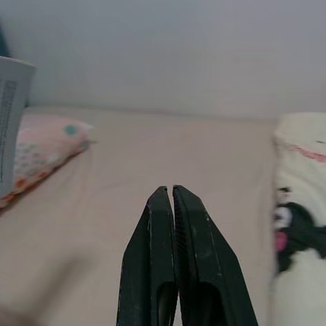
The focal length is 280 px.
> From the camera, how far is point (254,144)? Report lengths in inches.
Roughly 33.9 in
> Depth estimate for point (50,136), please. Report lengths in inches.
Roughly 31.3 in
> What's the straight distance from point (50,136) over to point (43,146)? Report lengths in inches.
Roughly 1.5 in
